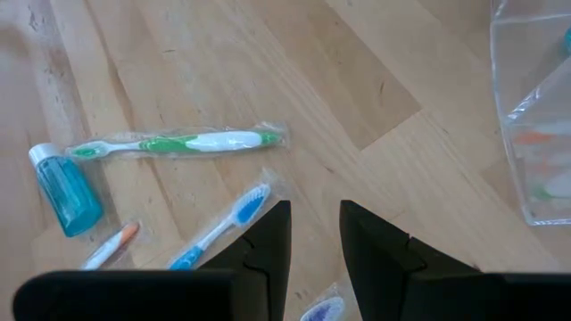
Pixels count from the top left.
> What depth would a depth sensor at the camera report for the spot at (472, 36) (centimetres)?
18.6 centimetres from the camera.
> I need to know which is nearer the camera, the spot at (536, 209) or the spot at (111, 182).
Closer: the spot at (536, 209)
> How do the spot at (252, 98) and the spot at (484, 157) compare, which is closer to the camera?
The spot at (484, 157) sits closer.
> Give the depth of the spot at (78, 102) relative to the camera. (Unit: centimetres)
I'd estimate 28.4 centimetres.
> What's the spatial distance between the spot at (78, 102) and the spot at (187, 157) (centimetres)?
Just about 15.0 centimetres.
